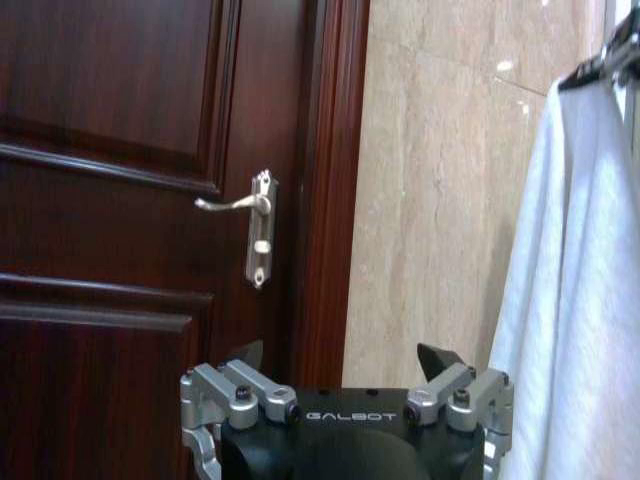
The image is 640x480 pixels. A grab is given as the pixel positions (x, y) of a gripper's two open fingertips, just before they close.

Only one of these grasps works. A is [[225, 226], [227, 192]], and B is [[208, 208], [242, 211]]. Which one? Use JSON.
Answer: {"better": "A", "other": "too_narrow"}

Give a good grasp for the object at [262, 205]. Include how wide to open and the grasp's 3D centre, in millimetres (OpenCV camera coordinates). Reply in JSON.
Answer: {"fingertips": [[233, 221], [234, 194]], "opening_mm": 32, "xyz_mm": [-149, -47, 509]}

